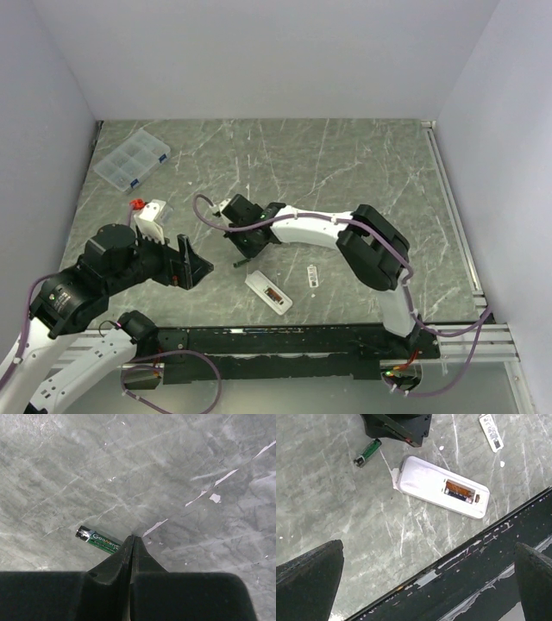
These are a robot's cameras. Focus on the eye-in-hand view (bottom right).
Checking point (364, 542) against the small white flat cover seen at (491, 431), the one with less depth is point (364, 542).
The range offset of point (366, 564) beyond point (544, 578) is 0.267 m.
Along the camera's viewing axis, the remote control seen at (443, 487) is 0.390 m out.
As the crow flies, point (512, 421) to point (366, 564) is 0.319 m.
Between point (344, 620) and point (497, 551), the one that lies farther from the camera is point (497, 551).
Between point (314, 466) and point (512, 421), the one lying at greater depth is point (512, 421).
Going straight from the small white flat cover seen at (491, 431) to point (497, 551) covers 0.183 m.
